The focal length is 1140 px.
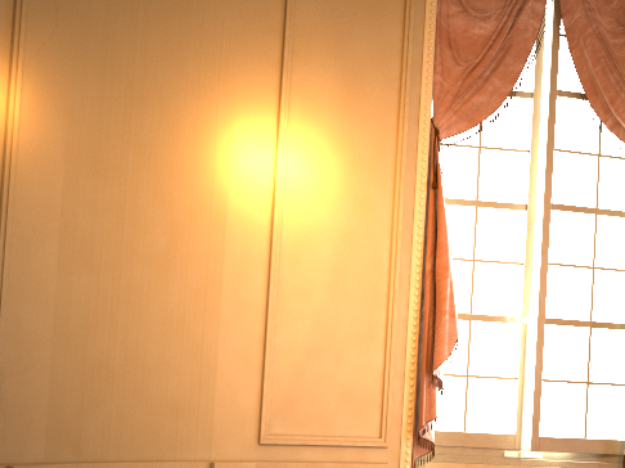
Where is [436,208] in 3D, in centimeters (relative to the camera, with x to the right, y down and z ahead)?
(65, -13, 596)

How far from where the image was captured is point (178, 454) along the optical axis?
17.2 ft

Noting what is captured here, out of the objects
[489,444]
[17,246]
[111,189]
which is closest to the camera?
[17,246]

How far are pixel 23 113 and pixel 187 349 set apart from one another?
1271 mm

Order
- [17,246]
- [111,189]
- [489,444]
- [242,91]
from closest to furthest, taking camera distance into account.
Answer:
1. [17,246]
2. [111,189]
3. [242,91]
4. [489,444]

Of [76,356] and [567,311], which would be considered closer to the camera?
[76,356]

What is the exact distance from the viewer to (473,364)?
6.10 meters

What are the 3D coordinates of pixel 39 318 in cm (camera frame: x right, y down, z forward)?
(-113, 35, 483)

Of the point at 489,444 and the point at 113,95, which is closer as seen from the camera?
the point at 113,95

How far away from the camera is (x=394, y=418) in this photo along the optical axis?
5757 millimetres

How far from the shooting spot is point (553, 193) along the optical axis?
6.13 metres

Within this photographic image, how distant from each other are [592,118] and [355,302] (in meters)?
1.71

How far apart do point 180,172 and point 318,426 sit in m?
1.40

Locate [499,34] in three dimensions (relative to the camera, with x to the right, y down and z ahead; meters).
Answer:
(0.98, -1.05, 6.03)

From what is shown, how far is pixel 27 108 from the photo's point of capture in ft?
15.9

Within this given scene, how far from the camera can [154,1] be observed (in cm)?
533

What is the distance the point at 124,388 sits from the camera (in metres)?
5.10

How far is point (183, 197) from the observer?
211 inches

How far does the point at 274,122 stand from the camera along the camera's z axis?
5.65m

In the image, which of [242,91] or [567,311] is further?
[567,311]

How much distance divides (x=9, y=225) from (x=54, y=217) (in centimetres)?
24

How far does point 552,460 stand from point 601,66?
214 centimetres

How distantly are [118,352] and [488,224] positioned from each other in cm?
220
